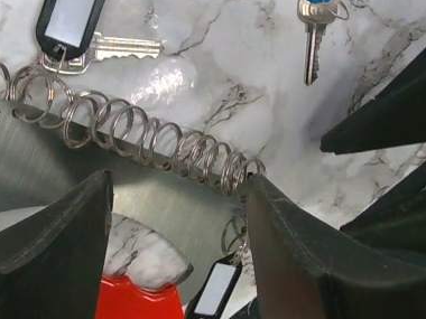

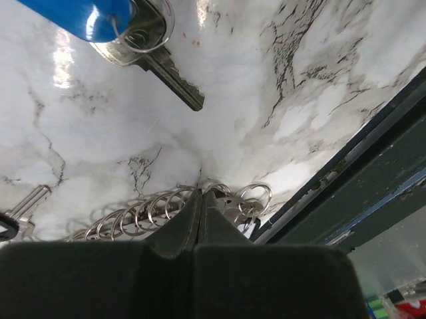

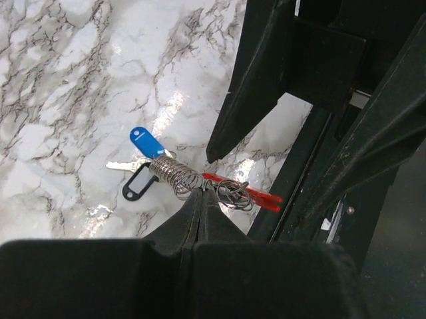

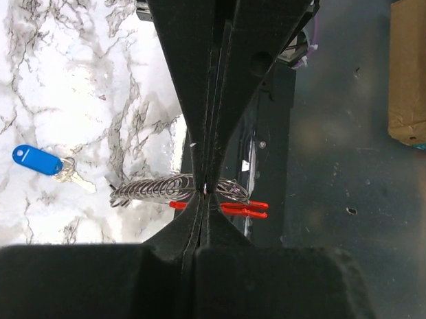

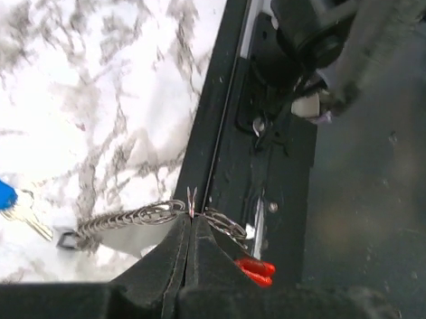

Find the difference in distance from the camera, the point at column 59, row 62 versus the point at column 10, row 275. About 88 millimetres.
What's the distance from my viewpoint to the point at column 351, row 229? About 436 millimetres.
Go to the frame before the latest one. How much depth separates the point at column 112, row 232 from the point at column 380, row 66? About 208 millimetres.
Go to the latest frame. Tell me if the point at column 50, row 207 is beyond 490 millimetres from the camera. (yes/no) No.
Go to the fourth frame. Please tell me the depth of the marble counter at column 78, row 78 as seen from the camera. About 318 millimetres.
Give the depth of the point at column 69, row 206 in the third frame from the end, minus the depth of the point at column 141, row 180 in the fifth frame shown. -82 millimetres.
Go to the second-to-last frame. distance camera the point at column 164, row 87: About 355 millimetres.
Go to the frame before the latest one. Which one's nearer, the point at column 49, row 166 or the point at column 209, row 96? The point at column 209, row 96.
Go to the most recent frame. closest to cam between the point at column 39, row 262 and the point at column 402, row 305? The point at column 39, row 262.
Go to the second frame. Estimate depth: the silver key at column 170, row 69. About 98 millimetres.
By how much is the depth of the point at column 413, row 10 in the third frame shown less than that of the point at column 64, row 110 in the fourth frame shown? 202 millimetres.
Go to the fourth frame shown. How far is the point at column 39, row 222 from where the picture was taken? About 283 millimetres.
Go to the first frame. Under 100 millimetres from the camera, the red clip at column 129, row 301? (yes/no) No.
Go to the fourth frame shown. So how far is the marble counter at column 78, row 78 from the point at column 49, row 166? About 108 millimetres.
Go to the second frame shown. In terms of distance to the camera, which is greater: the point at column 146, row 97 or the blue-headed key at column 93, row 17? The point at column 146, row 97.
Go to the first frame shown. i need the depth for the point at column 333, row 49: About 241 millimetres.
